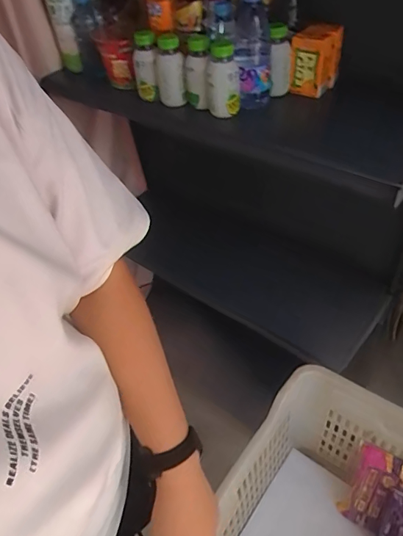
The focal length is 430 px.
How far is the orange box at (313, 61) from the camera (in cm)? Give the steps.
Endpoints: (316, 24), (316, 98)
Physical size ≈ 14.7 cm
Apparent size = 98 - 24 = 74 px
Distance from the camera = focal length * physical size / apparent size = 430 * 14.7 / 74 = 85.4 cm
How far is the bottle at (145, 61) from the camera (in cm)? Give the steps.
Endpoints: (142, 30), (147, 101)
Physical size ≈ 14.4 cm
Apparent size = sqrt((147 - 142)^2 + (101 - 30)^2) = 71 px
Distance from the camera = focal length * physical size / apparent size = 430 * 14.4 / 71 = 87.2 cm
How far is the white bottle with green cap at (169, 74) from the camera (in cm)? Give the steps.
Endpoints: (167, 33), (172, 107)
Physical size ≈ 14.7 cm
Apparent size = sqrt((172 - 167)^2 + (107 - 33)^2) = 74 px
Distance from the camera = focal length * physical size / apparent size = 430 * 14.7 / 74 = 85.4 cm
